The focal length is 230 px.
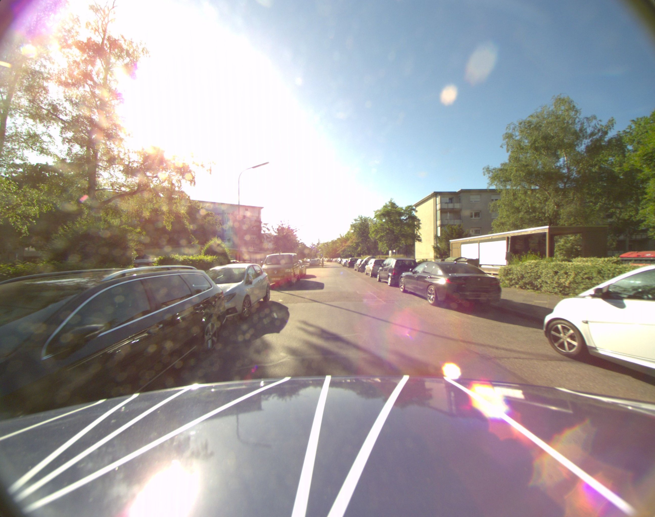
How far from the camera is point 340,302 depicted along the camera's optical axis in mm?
8654

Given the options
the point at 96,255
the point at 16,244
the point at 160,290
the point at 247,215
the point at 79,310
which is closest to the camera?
the point at 79,310

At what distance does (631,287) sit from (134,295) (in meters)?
6.07

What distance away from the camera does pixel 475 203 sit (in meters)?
36.9

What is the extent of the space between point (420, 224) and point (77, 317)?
4108cm

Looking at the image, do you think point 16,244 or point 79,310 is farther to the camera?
point 16,244

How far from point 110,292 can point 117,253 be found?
7.98 meters

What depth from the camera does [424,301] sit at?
25.8 ft

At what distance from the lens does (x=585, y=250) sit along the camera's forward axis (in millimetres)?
13773

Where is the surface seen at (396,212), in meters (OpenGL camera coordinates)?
(11.17, 7.95, -38.06)

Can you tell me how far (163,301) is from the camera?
3.20 meters

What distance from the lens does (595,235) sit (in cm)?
1371

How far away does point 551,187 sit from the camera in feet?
66.2

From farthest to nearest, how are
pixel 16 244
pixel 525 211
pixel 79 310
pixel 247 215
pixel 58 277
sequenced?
1. pixel 247 215
2. pixel 16 244
3. pixel 525 211
4. pixel 58 277
5. pixel 79 310

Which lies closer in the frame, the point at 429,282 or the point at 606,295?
the point at 606,295

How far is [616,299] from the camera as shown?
308 cm

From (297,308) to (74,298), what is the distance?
5.78 metres

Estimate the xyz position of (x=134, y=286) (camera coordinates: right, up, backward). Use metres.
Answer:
(-2.39, -0.31, -2.82)

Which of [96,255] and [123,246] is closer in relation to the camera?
[96,255]

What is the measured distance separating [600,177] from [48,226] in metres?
65.4

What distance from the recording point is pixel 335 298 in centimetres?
933

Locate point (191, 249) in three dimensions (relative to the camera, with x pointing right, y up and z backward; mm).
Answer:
(-11959, 1001, -20038)

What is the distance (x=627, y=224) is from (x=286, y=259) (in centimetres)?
4563
